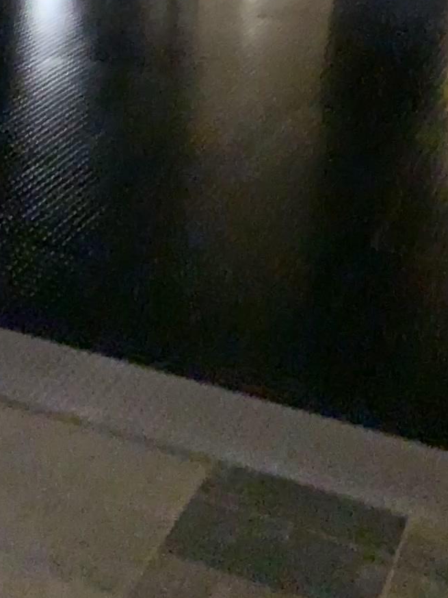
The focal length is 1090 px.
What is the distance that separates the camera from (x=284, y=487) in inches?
97.0

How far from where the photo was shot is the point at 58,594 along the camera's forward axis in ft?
6.95

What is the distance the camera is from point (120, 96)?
173 inches

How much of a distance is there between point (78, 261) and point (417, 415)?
114cm

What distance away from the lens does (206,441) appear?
2594 mm

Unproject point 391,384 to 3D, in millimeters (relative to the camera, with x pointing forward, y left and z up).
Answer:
(2836, -431, -218)

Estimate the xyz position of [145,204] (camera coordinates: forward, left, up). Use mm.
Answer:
(3615, 261, 312)

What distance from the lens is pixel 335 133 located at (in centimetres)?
424

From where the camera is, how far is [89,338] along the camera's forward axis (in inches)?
116

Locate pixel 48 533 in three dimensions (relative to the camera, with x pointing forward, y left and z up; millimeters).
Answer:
(2268, 356, -472)

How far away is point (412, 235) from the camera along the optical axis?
3595 millimetres

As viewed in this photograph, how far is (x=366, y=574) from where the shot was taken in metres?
2.24

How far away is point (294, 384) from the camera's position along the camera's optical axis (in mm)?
2809
